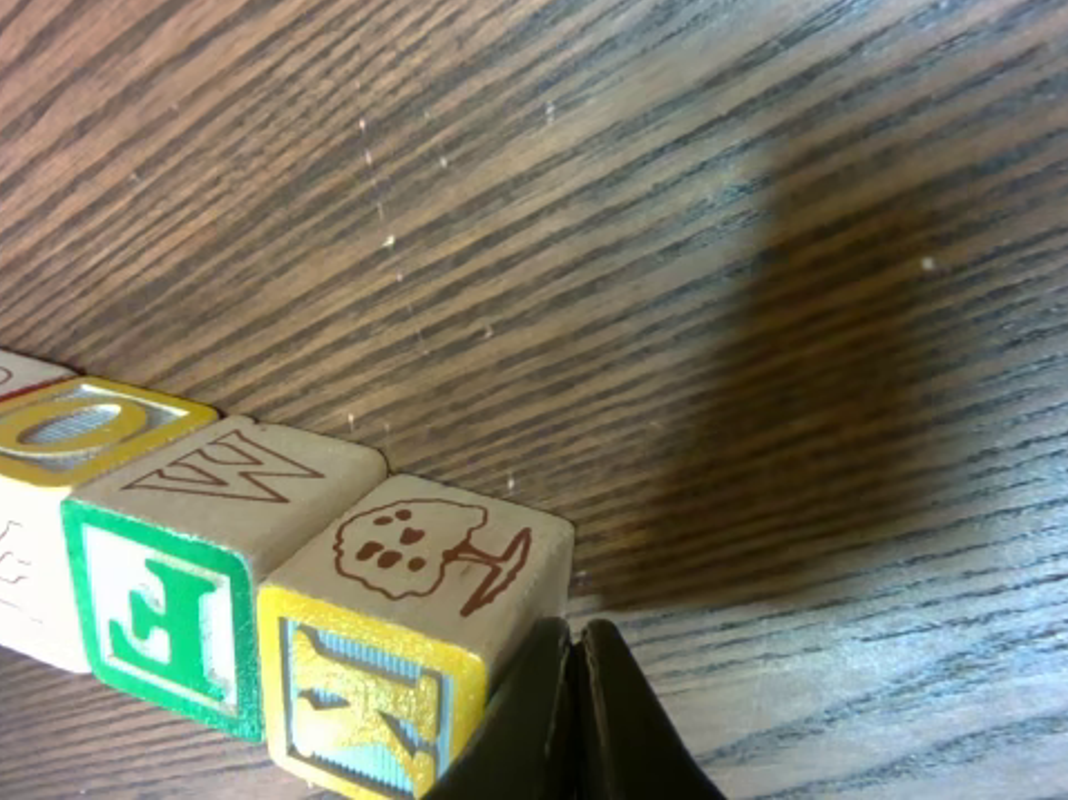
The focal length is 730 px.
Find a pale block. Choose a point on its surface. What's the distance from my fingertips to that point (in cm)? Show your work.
Where the fingertips would meet: at (565, 661), depth ≈ 9.5 cm
Pale block: at (204, 512), depth ≈ 9.0 cm
Forward = object depth − fingertip depth = 9.0 − 9.5 = -0.5 cm
Right of the fingertips ≈ -4.5 cm
Down from the fingertips ≈ -2.0 cm
Straight-line distance = √(forward² + right² + down²) = √((-0.5)² + (-4.5)² + (-2.0)²) = 4.9 cm
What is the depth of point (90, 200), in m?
0.112
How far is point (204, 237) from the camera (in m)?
0.107
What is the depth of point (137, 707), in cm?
15.3
